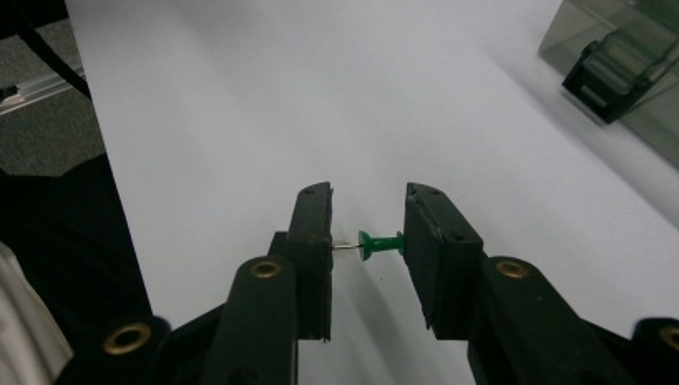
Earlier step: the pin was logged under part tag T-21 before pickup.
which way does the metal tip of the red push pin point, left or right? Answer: The push pin is green, not red, and its tip points left.
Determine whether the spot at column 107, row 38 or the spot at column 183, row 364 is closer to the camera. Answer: the spot at column 183, row 364
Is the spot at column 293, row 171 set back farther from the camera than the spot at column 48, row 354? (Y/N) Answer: N
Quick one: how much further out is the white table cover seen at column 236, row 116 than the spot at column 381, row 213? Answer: 1.1 inches
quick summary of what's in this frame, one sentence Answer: Two black gripper jaws hold a green push pin sideways over a white surface, with a clear plastic container with a black part at the upper right.
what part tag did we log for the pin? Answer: The pin was logged under part tag T-21.
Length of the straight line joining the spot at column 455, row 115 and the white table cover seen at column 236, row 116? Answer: 4.1 inches
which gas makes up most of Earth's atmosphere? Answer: Nitrogen
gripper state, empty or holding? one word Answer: Holding
